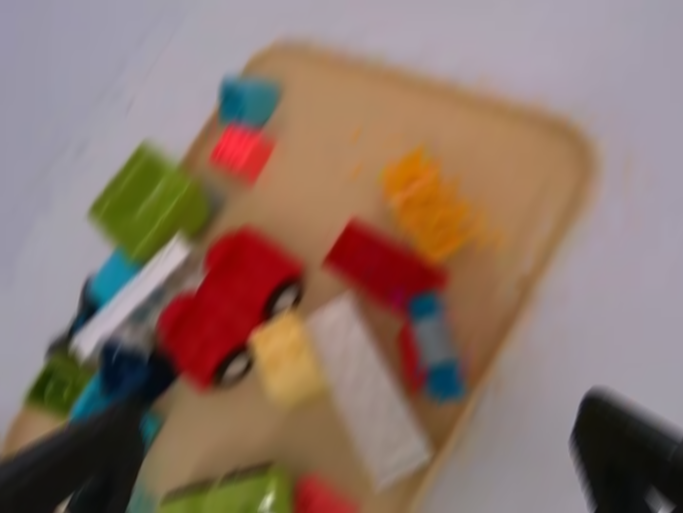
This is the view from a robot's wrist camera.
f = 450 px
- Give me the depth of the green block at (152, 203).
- 30.7 cm
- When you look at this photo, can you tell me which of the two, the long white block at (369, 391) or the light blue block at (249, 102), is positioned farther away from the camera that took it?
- the light blue block
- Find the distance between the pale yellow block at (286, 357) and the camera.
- 25.1 cm
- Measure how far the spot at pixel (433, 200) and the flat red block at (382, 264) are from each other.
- 4.5 cm
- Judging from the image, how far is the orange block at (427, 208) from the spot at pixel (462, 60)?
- 11.8 cm
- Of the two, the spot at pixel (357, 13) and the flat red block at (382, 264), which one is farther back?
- the spot at pixel (357, 13)
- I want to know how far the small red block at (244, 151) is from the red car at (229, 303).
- 11.0 cm
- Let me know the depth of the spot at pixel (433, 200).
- 24.7 cm
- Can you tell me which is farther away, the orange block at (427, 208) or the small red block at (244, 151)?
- the small red block
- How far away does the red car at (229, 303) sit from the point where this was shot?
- 27.7 cm
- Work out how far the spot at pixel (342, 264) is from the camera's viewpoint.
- 25.7 cm
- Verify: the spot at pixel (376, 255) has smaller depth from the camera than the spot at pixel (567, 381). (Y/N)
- N
